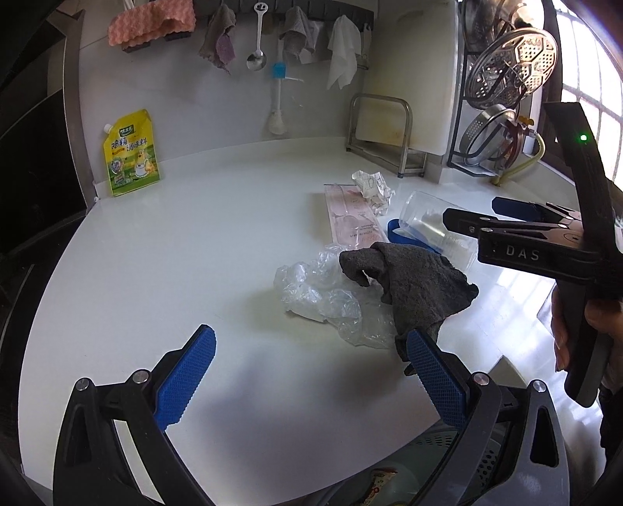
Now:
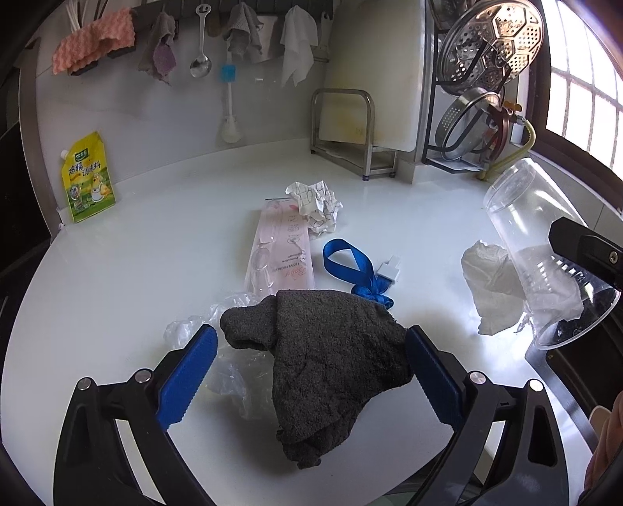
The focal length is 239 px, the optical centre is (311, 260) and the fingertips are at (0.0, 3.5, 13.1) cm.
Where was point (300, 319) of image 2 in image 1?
[400, 257]
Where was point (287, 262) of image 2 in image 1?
[361, 230]
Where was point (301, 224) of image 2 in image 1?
[363, 204]
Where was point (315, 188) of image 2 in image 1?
[375, 177]
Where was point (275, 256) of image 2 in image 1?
[352, 225]
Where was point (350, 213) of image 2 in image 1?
[395, 201]
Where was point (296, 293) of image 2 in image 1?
[390, 243]
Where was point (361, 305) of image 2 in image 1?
[432, 255]
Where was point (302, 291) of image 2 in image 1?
[392, 243]
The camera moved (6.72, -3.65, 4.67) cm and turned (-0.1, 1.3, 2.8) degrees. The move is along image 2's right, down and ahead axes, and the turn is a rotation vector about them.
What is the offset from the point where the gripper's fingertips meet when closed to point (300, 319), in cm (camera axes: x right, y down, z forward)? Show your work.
Same point in image 1: (400, 257)
Lens distortion: small
Without the rotation = (400, 257) rotated by (0.1, -1.3, -2.8) degrees = (394, 252)
Disparity in x = 394 - 300 = 94 px
Pixels from centre = 394 - 311 = 83 px
Depth = (focal length * move right - pixels from centre * move ahead) / disparity = (239 * 6.72 - 83 * 4.67) / 94 = (1606.08 - 387.61) / 94 = 1218.47 / 94 = 13.0 cm
Right of the camera = (x - centre x) * depth / focal length = (300 - 311) * 13.0 / 239 = -0.6 cm
Down from the camera = (y - centre y) * depth / focal length = (319 - 260) * 13.0 / 239 = 3.2 cm
From the fingertips = (right, down, depth) - fingertips = (-0.6, 3.2, 13.0) - (0.0, 3.5, 13.1) = (-0.6, -0.3, -0.1) cm
Would the fingertips close on that exact spot? yes
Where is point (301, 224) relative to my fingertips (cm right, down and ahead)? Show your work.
Same point in image 1: (363, 204)
Lens distortion: small
Without the rotation = (363, 204) rotated by (0.1, -1.3, -2.8) degrees = (355, 201)
Disparity in x = 355 - 301 = 54 px
Pixels from centre = 355 - 311 = 44 px
Depth = (focal length * move right - pixels from centre * move ahead) / disparity = (239 * 6.72 - 44 * 4.67) / 54 = (1606.08 - 205.48) / 54 = 1400.6 / 54 = 25.9 cm
Right of the camera = (x - centre x) * depth / focal length = (301 - 311) * 25.9 / 239 = -1.1 cm
Down from the camera = (y - centre y) * depth / focal length = (224 - 260) * 25.9 / 239 = -3.9 cm
From the fingertips = (right, down, depth) - fingertips = (-1.1, -3.9, 25.9) - (0.0, 3.5, 13.1) = (-1.1, -7.4, 12.8) cm
Would the fingertips close on that exact spot? no
